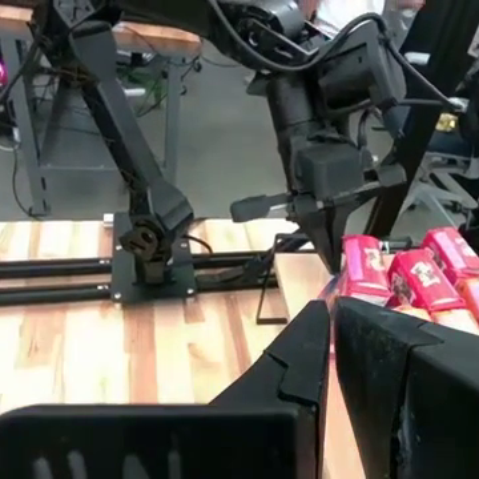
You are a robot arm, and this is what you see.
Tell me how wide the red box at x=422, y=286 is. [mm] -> Best guess: 48 millimeters.
